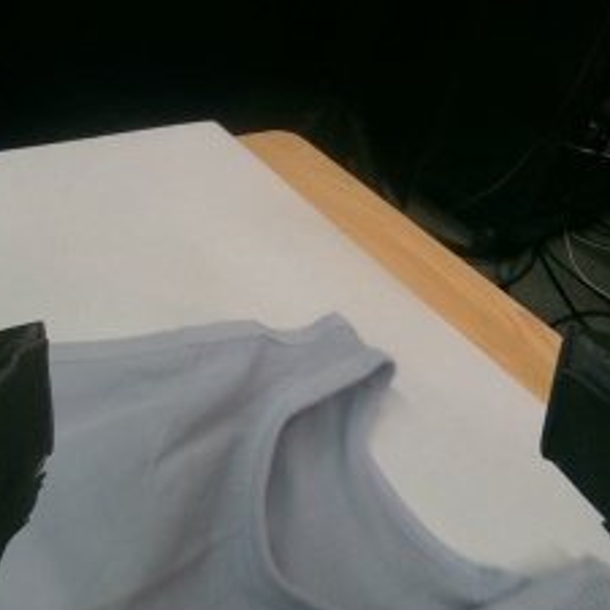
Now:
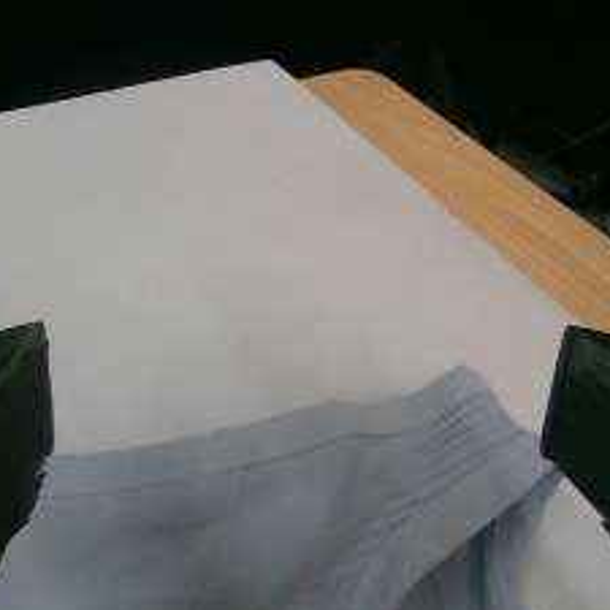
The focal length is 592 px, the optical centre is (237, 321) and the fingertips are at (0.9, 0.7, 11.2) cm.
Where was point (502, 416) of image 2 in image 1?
[357, 337]
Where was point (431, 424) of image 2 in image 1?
[312, 338]
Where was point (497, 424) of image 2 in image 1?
[352, 341]
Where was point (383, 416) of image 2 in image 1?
[283, 335]
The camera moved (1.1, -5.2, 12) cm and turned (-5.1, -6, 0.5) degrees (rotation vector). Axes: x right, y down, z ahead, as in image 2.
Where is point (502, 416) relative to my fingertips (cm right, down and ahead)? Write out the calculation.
Same point in image 1: (357, 337)
Lens distortion: small
With the camera's turn undone = (357, 337) rotated by (5.1, 6, -0.5) degrees = (423, 283)
Shift in y = 283 − 416 = -133 px
Pixels from centre = 283 − 321 = -38 px
Depth = (focal length × move down − pixels from centre × move ahead) ÷ shift = (592 × (-5.2) − (-38) × 12) ÷ (-133) = (-3078.4 − (-456)) ÷ (-133) = -2622.4 ÷ (-133) = 19.7 cm
Right of the camera = (x − centre x) × depth ÷ focal length = (502 − 237) × 19.7 ÷ 592 = 8.8 cm
Down from the camera = (y − centre y) × depth ÷ focal length = (416 − 321) × 19.7 ÷ 592 = 3.2 cm
From the fingertips = (right, down, depth) − fingertips = (8.8, 3.2, 19.7) − (0.9, 0.7, 11.2) = (7.9, 2.5, 8.5) cm
Between the fingers? no
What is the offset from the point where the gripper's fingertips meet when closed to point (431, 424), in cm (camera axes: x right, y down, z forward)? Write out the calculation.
Same point in image 1: (312, 338)
Lens distortion: small
With the camera's turn undone = (312, 338) rotated by (5.1, 6, -0.5) degrees = (376, 284)
Shift in y = 284 − 424 = -140 px
Pixels from centre = 284 − 321 = -37 px
Depth = (focal length × move down − pixels from centre × move ahead) ÷ shift = (592 × (-5.2) − (-37) × 12) ÷ (-140) = (-3078.4 − (-444)) ÷ (-140) = -2634.4 ÷ (-140) = 18.8 cm
Right of the camera = (x − centre x) × depth ÷ focal length = (431 − 237) × 18.8 ÷ 592 = 6.2 cm
Down from the camera = (y − centre y) × depth ÷ focal length = (424 − 321) × 18.8 ÷ 592 = 3.3 cm
From the fingertips = (right, down, depth) − fingertips = (6.2, 3.3, 18.8) − (0.9, 0.7, 11.2) = (5.3, 2.6, 7.6) cm
Between the fingers? no
